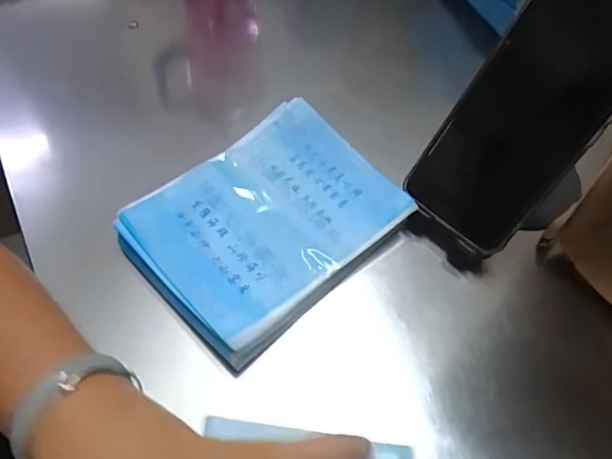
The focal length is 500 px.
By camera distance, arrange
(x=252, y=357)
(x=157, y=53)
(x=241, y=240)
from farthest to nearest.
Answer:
(x=157, y=53), (x=241, y=240), (x=252, y=357)

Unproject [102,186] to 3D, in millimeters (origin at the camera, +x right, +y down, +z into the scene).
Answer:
(-441, -95, 1055)

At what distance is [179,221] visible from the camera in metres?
0.330

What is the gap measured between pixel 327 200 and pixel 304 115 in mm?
73

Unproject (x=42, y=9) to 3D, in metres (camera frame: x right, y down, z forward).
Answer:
(-0.413, -0.346, 0.756)

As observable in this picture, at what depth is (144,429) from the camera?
20.7cm

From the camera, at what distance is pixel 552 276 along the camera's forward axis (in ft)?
1.138

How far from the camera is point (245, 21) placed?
549 mm

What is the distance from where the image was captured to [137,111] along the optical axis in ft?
2.846

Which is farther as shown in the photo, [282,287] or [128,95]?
[128,95]

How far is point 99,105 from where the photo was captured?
0.898 m

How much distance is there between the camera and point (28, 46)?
833mm

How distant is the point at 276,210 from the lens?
0.344 meters

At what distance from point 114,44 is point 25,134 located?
0.395 meters

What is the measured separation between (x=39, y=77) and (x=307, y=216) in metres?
0.774

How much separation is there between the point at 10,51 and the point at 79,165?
10.17 inches

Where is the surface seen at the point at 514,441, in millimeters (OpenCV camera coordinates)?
(116, 118, 290)

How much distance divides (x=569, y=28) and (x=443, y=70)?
0.355 meters

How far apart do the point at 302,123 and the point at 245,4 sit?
0.760ft

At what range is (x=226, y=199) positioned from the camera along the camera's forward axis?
1.134 ft

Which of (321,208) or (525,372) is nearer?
(525,372)

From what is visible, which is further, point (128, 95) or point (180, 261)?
point (128, 95)

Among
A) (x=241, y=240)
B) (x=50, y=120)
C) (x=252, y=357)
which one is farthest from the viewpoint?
(x=50, y=120)
